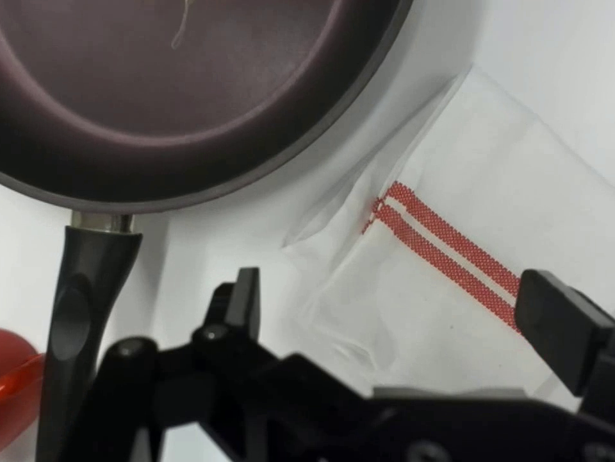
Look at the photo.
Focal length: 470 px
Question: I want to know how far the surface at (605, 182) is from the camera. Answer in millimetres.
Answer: It's roughly 271 millimetres from the lens.

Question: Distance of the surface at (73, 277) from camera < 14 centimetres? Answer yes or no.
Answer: no

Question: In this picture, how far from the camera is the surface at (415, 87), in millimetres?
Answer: About 279 millimetres.

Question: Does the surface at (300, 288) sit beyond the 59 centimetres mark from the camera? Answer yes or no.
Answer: no

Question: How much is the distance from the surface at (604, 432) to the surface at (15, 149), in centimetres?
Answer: Roughly 28.8 centimetres in a straight line.

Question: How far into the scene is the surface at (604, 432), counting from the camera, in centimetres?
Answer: Somewhere near 7.8 centimetres.

